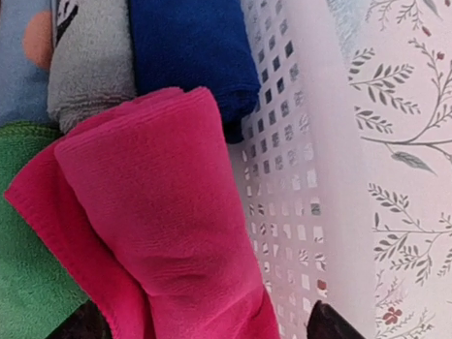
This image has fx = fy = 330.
Q: Want the pink towel at (146,169) closer to the image centre? Push it from which side, left or right?
A: left
Q: Which side of the frame should the arm head for if it wants to avoid the floral cloth at (434,70): right or left?
A: left
Q: To move the floral cloth at (434,70) closer to the middle of the picture, which way would it have to go, right or left?
A: left
Q: Scanning the photo from its left edge to its right, does the centre come before or after the white basket at (308,228)?
A: before
